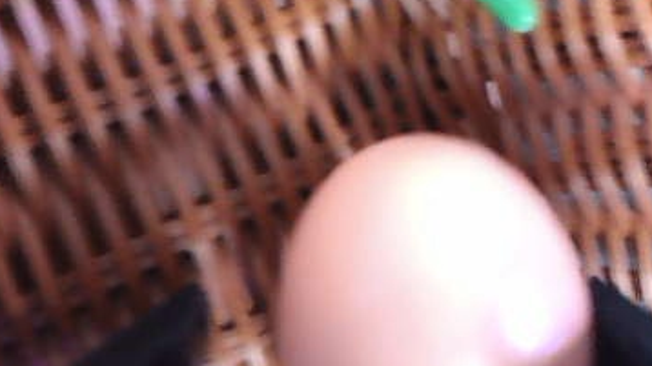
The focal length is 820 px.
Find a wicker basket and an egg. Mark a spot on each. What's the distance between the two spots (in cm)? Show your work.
Wicker basket: at (166, 71), depth ≈ 13.0 cm
Egg: at (432, 314), depth ≈ 9.7 cm
Gap across the image ≈ 5.0 cm
Depth gap = 13.0 - 9.7 = 3.3 cm
Distance = √(gap across the image² + depth gap²) = √(5.0² + 3.3²) = 6.0 cm
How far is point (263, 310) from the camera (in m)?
0.136
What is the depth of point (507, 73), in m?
0.136
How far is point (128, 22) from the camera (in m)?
0.128
